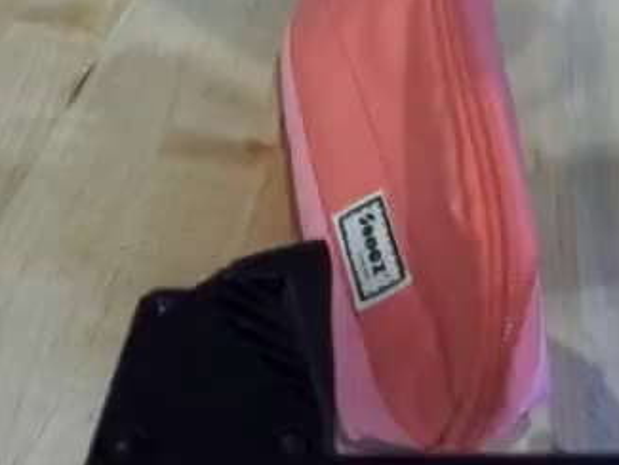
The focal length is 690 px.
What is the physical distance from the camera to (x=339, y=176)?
0.232 metres

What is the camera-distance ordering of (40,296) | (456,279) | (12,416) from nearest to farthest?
1. (456,279)
2. (12,416)
3. (40,296)

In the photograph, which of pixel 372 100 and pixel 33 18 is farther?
pixel 33 18

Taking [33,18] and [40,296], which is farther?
[33,18]

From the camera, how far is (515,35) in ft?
1.229

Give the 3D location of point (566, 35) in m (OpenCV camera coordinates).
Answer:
(0.144, -0.110, 0.381)

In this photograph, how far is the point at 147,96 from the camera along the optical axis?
31.3cm

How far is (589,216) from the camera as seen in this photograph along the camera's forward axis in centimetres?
30.5

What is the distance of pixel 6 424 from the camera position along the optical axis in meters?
0.224

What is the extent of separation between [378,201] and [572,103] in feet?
0.577

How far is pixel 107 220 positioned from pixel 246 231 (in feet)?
0.177

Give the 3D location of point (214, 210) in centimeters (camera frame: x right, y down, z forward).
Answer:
(-3.8, -0.9, 28.1)

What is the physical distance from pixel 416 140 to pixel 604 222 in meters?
0.135

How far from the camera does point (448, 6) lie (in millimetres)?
218

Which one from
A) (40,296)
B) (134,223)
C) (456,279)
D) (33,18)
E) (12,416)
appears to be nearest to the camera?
(456,279)

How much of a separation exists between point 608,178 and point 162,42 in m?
0.221

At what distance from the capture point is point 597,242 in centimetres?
29.7

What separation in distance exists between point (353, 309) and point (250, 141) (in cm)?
11.3

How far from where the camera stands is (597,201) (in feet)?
1.020

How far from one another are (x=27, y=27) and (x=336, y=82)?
0.173m

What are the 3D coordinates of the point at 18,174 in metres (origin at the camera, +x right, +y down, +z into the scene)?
(-0.116, -0.023, 0.279)

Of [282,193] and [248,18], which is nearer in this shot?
[282,193]

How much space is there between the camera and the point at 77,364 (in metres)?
0.238
